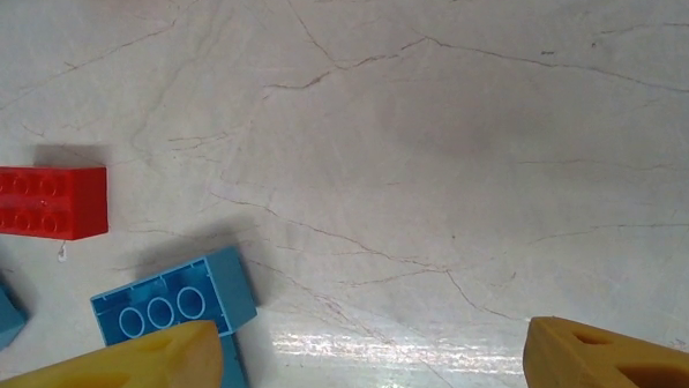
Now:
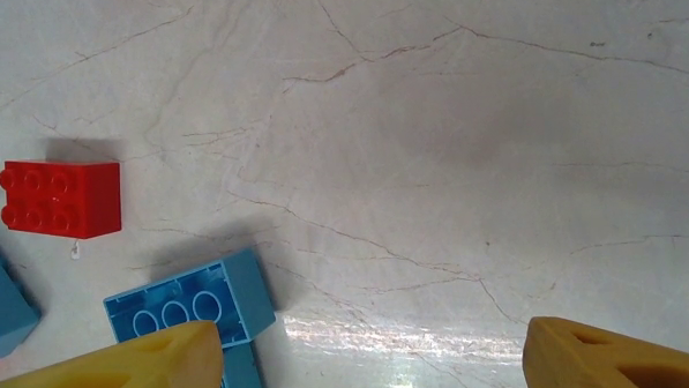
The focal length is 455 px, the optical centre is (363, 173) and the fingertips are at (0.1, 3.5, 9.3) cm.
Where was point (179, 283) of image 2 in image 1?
[164, 280]
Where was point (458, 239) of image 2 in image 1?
[427, 233]
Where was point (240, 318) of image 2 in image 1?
[223, 311]
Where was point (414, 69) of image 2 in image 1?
[384, 77]
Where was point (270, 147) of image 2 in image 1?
[251, 150]
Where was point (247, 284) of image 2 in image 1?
[230, 281]
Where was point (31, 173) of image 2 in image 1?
[20, 178]
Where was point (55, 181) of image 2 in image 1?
[44, 185]
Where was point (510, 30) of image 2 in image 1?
[470, 40]
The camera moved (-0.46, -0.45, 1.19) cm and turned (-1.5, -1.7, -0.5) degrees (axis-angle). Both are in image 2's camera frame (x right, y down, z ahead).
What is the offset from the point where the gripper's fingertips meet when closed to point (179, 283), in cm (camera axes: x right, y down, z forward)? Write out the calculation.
Same point in image 1: (164, 280)
Lens distortion: small
Without the rotation = (164, 280) rotated by (1.5, 1.7, 0.5) degrees = (180, 265)
Shift in y = 265 - 283 = -18 px
Pixels from centre = 265 - 173 = 92 px
Depth = (focal length * move down - pixels from centre * move ahead) / shift = (455 * (-0.45) - 92 * 1.19) / (-18) = (-204.75 - 109.48) / (-18) = -314.23 / (-18) = 17.5 cm
Right of the camera = (x - centre x) * depth / focal length = (179 - 363) * 17.5 / 455 = -7.1 cm
Down from the camera = (y - centre y) * depth / focal length = (283 - 173) * 17.5 / 455 = 4.2 cm
Offset = (right, down, depth) - fingertips = (-7.1, 4.2, 17.5) - (0.1, 3.5, 9.3) = (-7.2, 0.7, 8.2) cm
Between the fingers? no
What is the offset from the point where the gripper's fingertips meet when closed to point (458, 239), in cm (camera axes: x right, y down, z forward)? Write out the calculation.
Same point in image 1: (427, 233)
Lens distortion: small
Without the rotation = (427, 233) rotated by (1.5, 1.7, 0.5) degrees = (440, 222)
Shift in x = 440 - 458 = -18 px
Pixels from centre = 440 - 363 = 77 px
Depth = (focal length * move right - pixels from centre * move ahead) / shift = (455 * (-0.46) - 77 * 1.19) / (-18) = (-209.3 - 91.63) / (-18) = -300.93 / (-18) = 16.7 cm
Right of the camera = (x - centre x) * depth / focal length = (458 - 363) * 16.7 / 455 = 3.5 cm
Down from the camera = (y - centre y) * depth / focal length = (239 - 173) * 16.7 / 455 = 2.4 cm
Offset = (right, down, depth) - fingertips = (3.5, 2.4, 16.7) - (0.1, 3.5, 9.3) = (3.4, -1.1, 7.4) cm
Between the fingers? no
